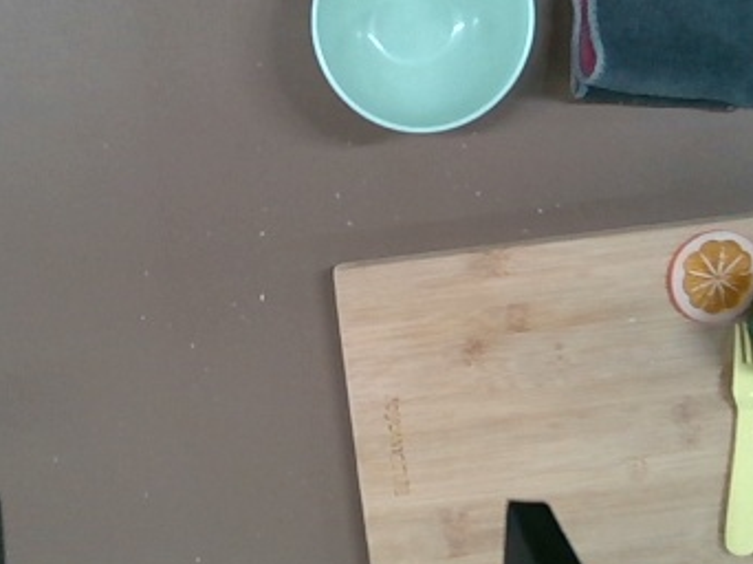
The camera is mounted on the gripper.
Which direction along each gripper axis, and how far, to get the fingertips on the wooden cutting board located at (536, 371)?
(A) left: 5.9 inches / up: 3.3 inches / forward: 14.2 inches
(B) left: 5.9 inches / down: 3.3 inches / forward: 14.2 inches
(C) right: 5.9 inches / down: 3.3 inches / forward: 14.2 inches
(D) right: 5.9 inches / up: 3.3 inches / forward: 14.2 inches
C
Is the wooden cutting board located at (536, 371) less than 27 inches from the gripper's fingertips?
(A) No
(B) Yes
B
